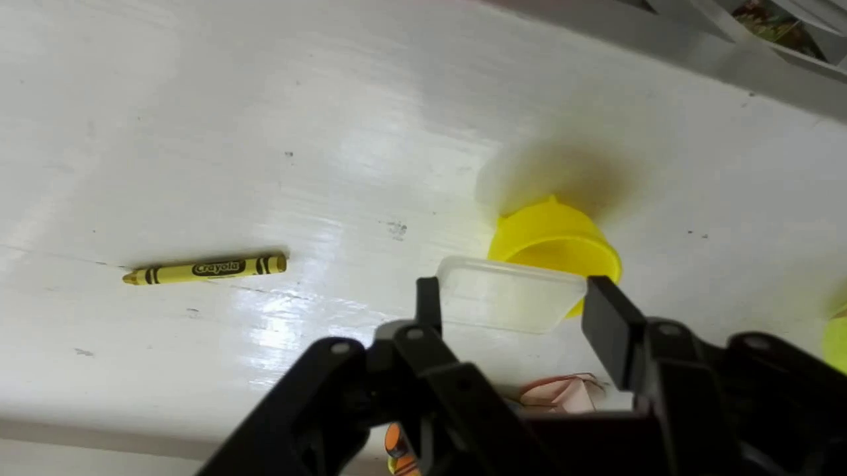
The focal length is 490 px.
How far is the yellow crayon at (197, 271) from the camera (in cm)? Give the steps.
True span ≈ 8.7 cm
Opposite edges: (123, 279), (285, 263)
Span in pixels = √((285 − 123)² + (279 − 263)²) = 163 px
Depth = focal length × true span ÷ span in pixels = 490 × 8.7 ÷ 163 = 26.2 cm
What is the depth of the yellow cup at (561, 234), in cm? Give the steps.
True span ≈ 4.8 cm
Opposite edges: (498, 223), (608, 243)
Span in pixels = √((608 − 498)² + (243 − 223)²) = 112 px
Depth = focal length × true span ÷ span in pixels = 490 × 4.8 ÷ 112 = 21.0 cm
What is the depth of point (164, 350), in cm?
31.4
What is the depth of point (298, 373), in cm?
10.7
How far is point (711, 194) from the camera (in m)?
0.224
